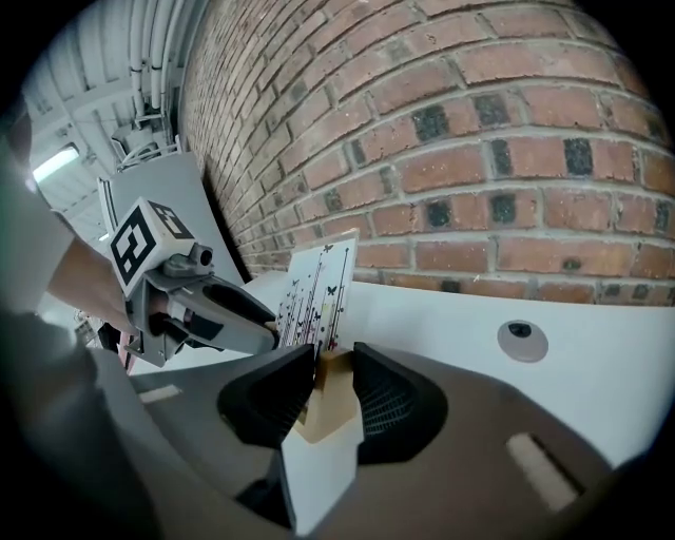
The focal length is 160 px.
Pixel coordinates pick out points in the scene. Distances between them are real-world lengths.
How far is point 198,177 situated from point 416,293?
1119 millimetres

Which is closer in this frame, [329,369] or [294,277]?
[329,369]

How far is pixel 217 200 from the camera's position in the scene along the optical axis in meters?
0.808

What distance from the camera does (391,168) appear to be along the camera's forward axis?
0.642ft

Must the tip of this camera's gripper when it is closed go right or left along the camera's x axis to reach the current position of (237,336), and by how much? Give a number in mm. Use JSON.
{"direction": "left", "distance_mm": 75}

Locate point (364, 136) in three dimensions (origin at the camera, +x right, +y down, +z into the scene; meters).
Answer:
(0.044, -0.195, 0.194)

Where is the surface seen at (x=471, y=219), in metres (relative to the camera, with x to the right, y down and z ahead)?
(0.173, -0.061, 0.159)

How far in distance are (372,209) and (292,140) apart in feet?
0.750

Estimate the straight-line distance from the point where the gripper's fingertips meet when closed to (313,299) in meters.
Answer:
0.036

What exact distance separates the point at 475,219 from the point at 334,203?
230 millimetres

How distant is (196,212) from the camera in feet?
2.200

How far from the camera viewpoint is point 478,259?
17.3 cm

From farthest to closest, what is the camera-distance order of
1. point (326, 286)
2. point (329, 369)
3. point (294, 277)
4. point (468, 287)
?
1. point (468, 287)
2. point (294, 277)
3. point (326, 286)
4. point (329, 369)

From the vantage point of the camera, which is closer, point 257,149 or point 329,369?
point 329,369

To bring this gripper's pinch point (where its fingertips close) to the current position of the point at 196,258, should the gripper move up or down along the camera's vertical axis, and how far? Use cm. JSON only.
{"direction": "up", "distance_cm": 6.3}

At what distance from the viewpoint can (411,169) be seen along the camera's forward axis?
18.0cm

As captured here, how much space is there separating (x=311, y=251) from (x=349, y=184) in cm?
17.5

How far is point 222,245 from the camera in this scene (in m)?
0.780

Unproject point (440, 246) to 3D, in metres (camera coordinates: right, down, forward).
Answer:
(0.151, -0.031, 0.203)

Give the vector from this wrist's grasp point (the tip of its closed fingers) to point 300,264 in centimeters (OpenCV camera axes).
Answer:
(-2.5, -5.7, 3.9)

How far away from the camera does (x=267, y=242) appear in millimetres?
566

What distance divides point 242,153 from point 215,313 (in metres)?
0.557

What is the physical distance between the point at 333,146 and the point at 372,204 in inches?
4.80

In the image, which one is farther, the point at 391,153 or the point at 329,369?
the point at 391,153

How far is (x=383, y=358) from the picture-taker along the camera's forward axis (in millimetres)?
75

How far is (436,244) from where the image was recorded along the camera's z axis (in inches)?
8.09

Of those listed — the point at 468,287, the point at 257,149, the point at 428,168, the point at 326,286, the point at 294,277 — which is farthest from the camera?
the point at 257,149
